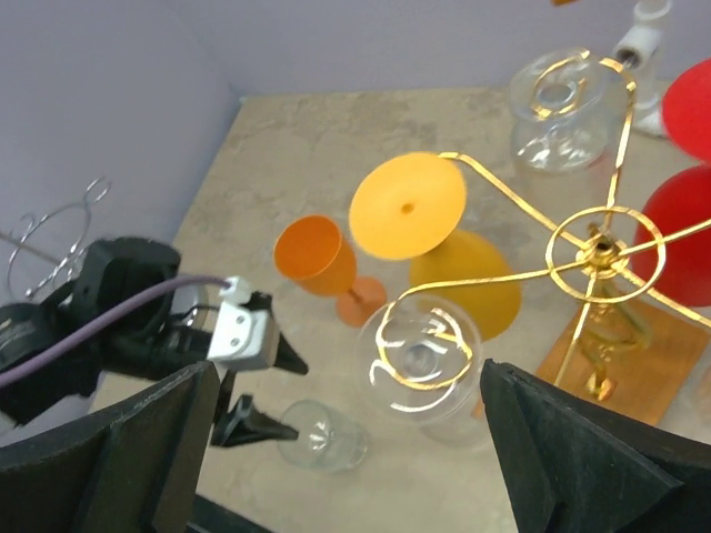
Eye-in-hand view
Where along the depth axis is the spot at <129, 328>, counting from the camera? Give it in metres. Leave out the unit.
0.384

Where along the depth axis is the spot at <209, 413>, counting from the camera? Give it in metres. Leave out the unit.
0.136

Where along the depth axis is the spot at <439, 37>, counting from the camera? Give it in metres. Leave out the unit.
0.716

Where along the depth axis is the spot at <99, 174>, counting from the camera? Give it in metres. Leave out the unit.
0.780

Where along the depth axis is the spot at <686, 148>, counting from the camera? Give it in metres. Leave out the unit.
0.233

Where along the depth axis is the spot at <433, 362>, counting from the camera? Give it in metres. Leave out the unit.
0.246

